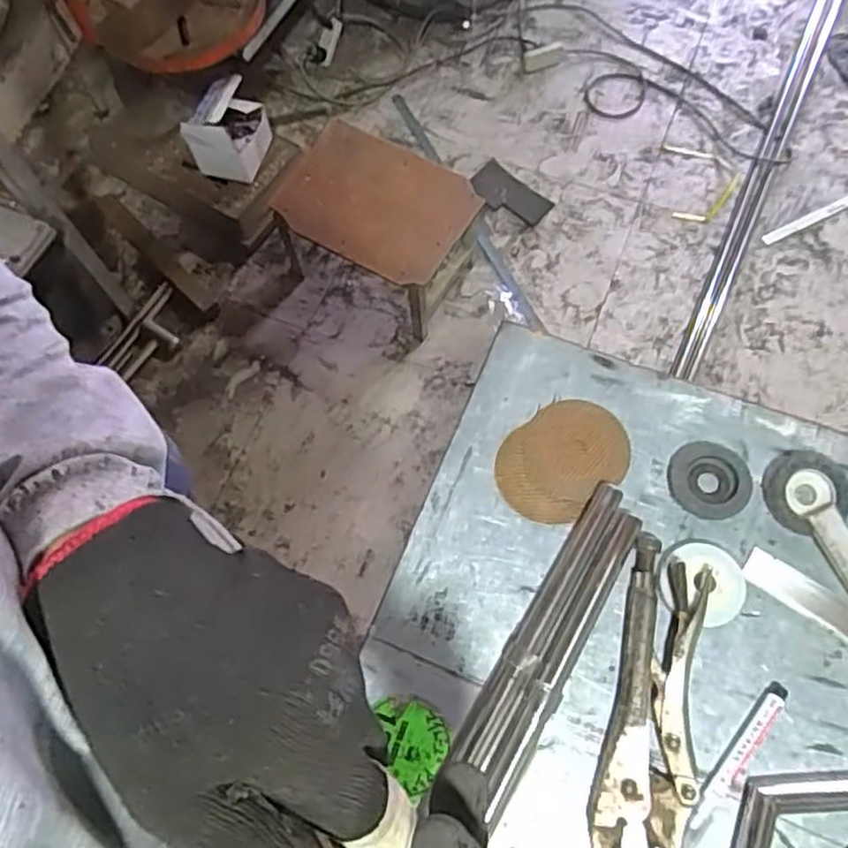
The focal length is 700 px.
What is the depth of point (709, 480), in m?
0.535
